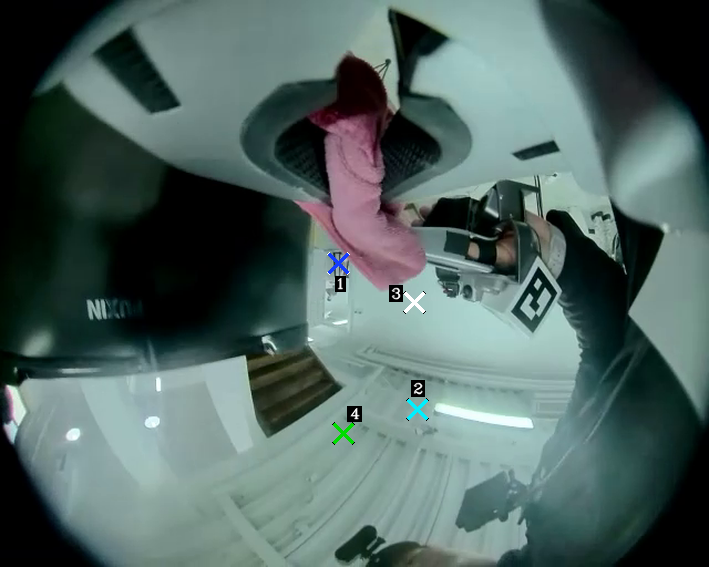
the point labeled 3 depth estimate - 3.1m
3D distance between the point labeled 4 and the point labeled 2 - 1.1m
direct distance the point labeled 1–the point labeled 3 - 2.5m
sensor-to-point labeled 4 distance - 1.7m
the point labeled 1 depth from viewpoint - 4.7m
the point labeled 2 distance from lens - 2.1m
